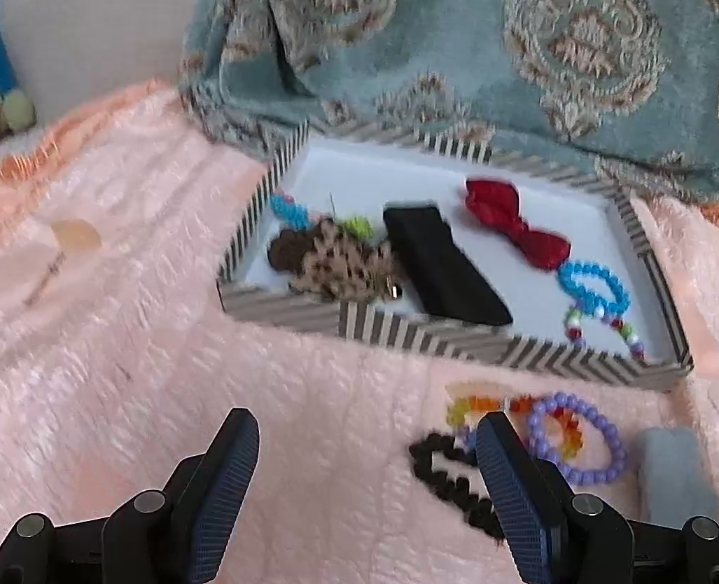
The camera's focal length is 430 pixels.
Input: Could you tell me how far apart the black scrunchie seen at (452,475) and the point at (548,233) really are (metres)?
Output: Roughly 0.227 m in a straight line.
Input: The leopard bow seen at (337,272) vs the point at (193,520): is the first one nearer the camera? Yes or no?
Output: No.
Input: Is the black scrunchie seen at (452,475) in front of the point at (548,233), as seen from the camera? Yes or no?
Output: Yes.
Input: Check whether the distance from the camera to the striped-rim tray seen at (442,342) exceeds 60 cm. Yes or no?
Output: No.
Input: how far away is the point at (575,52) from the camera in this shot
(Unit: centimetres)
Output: Estimated at 40.3 cm.
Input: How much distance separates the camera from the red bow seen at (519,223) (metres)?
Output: Roughly 0.339 m from the viewpoint.
